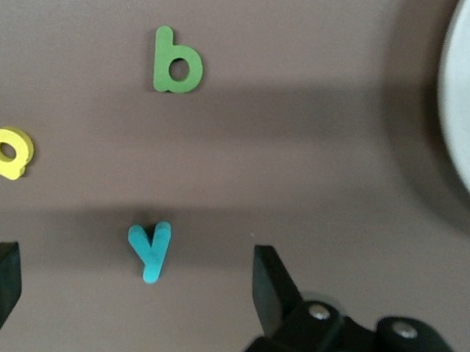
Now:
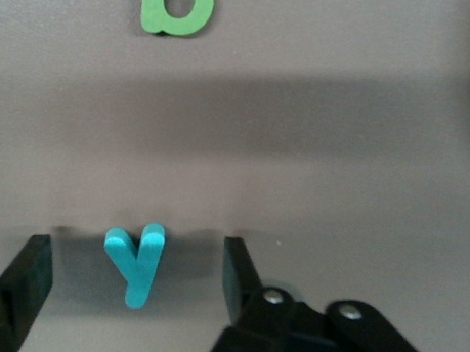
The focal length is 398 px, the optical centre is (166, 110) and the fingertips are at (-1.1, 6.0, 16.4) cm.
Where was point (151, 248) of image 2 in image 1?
[162, 239]
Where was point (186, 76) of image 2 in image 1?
[185, 119]
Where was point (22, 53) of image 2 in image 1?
[68, 104]
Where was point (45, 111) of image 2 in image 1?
[85, 143]
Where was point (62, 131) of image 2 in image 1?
[97, 158]
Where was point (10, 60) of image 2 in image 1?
[61, 109]
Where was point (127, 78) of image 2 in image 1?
[143, 120]
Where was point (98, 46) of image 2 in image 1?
[123, 99]
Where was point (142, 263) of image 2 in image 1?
[155, 250]
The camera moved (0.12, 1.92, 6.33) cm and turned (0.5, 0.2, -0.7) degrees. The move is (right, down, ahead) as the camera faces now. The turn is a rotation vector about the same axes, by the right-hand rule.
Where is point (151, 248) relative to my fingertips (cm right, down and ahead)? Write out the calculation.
In image 1: (162, 239)
Lens distortion: small
Without the rotation = (162, 239) rotated by (-0.5, -0.2, 0.7) degrees = (159, 243)
Disparity in x = 159 - 151 = 8 px, too small to triangulate
Depth ≈ 15.2 cm
Right of the camera = (x - centre x) * depth / focal length = (151 - 166) * 15.2 / 398 = -0.6 cm
Down from the camera = (y - centre y) * depth / focal length = (248 - 110) * 15.2 / 398 = 5.3 cm
From the fingertips = (right, down, depth) - fingertips = (-0.6, 5.3, 15.2) - (-1.1, 6.0, 16.4) = (0.5, -0.7, -1.2) cm
Between the fingers? yes
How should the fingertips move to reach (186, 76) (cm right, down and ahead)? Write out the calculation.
In image 1: (185, 119)
Lens distortion: small
Without the rotation = (185, 119) rotated by (-0.5, -0.2, 0.7) degrees = (183, 123)
Disparity in y = 123 - 76 = 47 px
Pixels from centre = 123 - 110 = 13 px
Depth = (focal length * move down - pixels from centre * move ahead) / disparity = (398 * 1.92 - 13 * 6.33) / 47 = (764.16 - 82.29) / 47 = 681.87 / 47 = 14.5 cm
Right of the camera = (x - centre x) * depth / focal length = (186 - 166) * 14.5 / 398 = 0.7 cm
Down from the camera = (y - centre y) * depth / focal length = (76 - 110) * 14.5 / 398 = -1.2 cm
From the fingertips = (right, down, depth) - fingertips = (0.7, -1.2, 14.5) - (-1.1, 6.0, 16.4) = (1.8, -7.2, -1.9) cm
Between the fingers? no
